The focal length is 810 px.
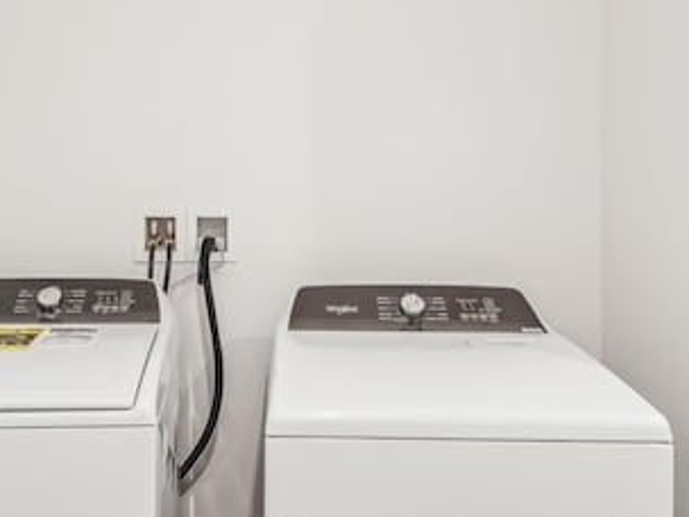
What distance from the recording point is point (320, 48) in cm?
210

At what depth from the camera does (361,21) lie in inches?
83.0

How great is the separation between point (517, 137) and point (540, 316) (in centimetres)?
48

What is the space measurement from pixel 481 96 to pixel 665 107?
1.51ft

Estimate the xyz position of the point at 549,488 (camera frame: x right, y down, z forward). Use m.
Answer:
(0.32, 0.36, 1.38)

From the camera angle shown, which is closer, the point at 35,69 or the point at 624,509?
the point at 624,509

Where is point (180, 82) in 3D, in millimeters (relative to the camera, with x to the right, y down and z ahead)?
(-432, -461, 2075)

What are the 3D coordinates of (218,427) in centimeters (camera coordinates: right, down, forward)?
(-34, 45, 221)

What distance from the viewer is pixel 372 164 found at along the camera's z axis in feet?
7.06

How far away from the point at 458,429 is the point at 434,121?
1006 millimetres

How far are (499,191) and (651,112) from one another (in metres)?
0.42

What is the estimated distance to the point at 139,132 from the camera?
2076mm

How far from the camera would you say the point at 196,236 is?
2.12 meters

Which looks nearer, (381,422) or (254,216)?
(381,422)

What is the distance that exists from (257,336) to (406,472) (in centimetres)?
89

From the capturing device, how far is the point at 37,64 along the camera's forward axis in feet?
6.68

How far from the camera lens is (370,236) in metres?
2.18

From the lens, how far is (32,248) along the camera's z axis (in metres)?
2.08

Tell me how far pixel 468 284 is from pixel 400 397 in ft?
2.68

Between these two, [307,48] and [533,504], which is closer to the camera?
[533,504]

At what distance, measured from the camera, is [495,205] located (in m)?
2.19
